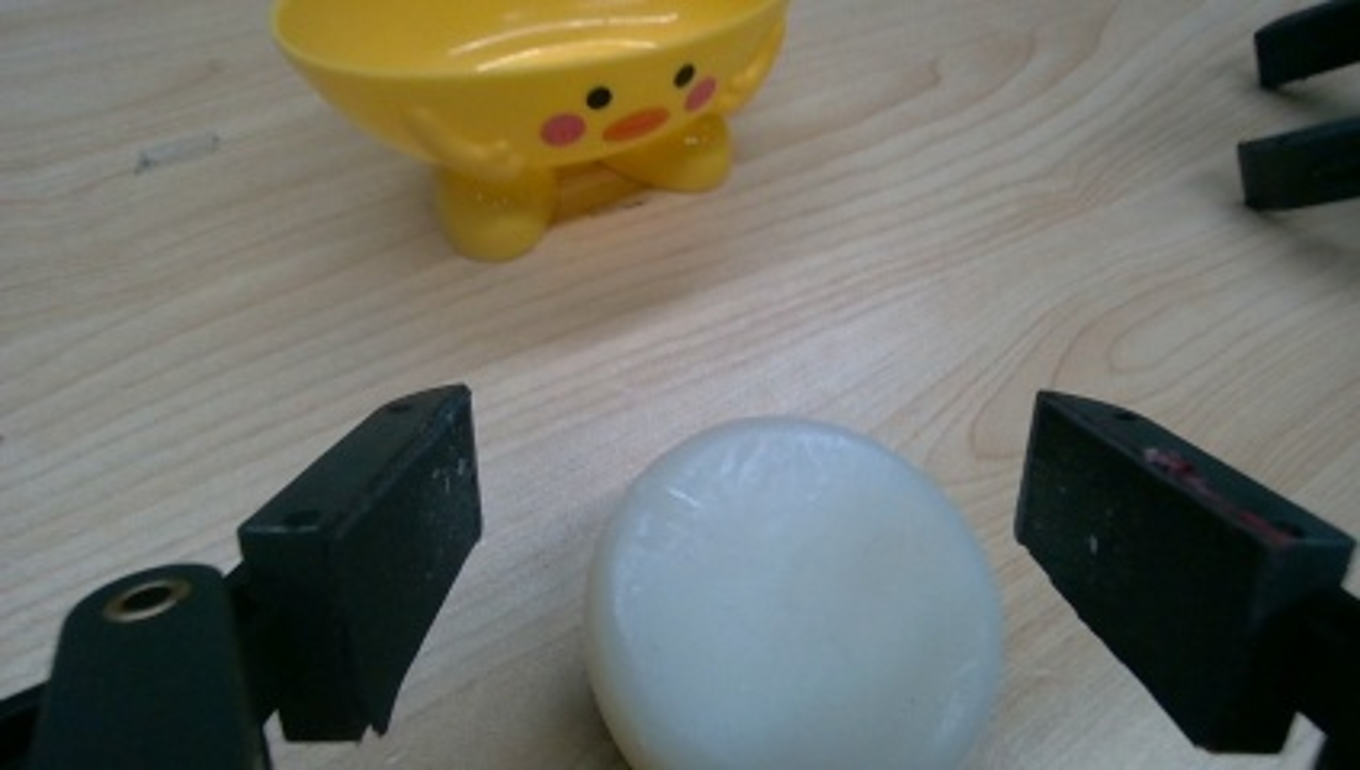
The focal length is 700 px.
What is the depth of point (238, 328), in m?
0.165
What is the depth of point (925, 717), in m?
0.100
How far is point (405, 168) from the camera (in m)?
0.201
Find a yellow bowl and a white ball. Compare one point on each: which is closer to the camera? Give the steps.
Yellow bowl: pixel (518, 88), depth ~ 14.1 cm
White ball: pixel (797, 607), depth ~ 10.6 cm
Depths: 10.6 < 14.1
Closer: white ball
